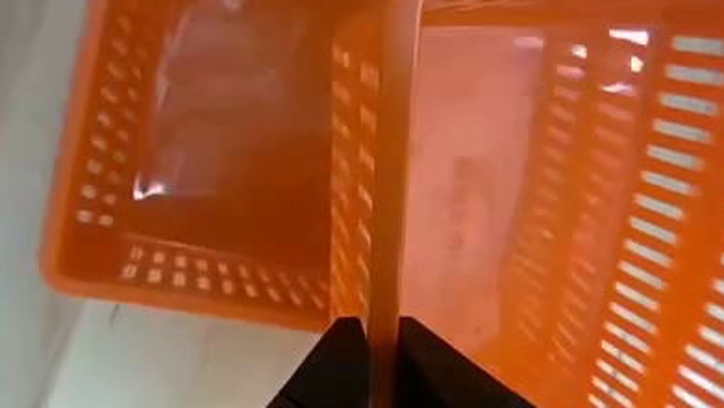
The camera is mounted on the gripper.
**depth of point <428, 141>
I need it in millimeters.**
194 millimeters

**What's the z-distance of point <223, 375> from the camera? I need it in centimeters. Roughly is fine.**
22 centimeters

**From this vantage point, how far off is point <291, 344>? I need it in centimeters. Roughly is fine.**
22 centimeters

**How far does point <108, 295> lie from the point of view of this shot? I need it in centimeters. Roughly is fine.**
19 centimeters

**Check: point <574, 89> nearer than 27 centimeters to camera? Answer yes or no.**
yes

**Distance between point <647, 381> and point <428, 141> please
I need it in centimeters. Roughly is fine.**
10 centimeters

